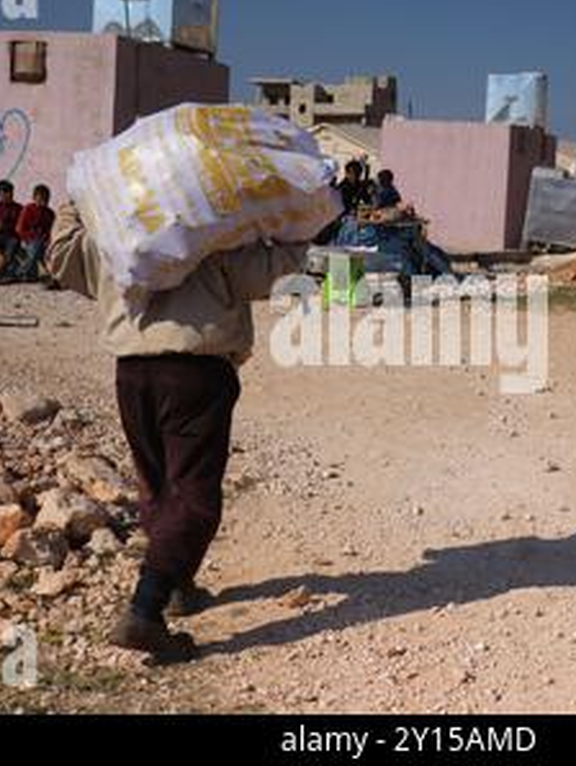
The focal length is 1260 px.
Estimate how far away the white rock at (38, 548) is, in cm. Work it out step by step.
Endpoints: (4, 544), (68, 552)
Physical span ≈ 22.6 cm
Span in pixels = √((68 − 4)² + (552 − 544)²) = 64 px
Depth = focal length × physical span / span in pixels = 1260 × 22.6 / 64 = 444.9 cm
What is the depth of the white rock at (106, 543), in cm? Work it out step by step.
Endpoints: (84, 545), (123, 545)
Physical span ≈ 14.1 cm
Span in pixels = 123 − 84 = 39 px
Depth = focal length × physical span / span in pixels = 1260 × 14.1 / 39 = 455.5 cm
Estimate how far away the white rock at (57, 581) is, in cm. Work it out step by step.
Endpoints: (32, 584), (77, 582)
Physical span ≈ 14.9 cm
Span in pixels = √((77 − 32)² + (584 − 582)²) = 45 px
Depth = focal length × physical span / span in pixels = 1260 × 14.9 / 45 = 417.2 cm
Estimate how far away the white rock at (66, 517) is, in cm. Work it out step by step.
Endpoints: (37, 501), (107, 523)
Physical span ≈ 27.1 cm
Span in pixels = √((107 − 37)² + (523 − 501)²) = 73 px
Depth = focal length × physical span / span in pixels = 1260 × 27.1 / 73 = 467.8 cm
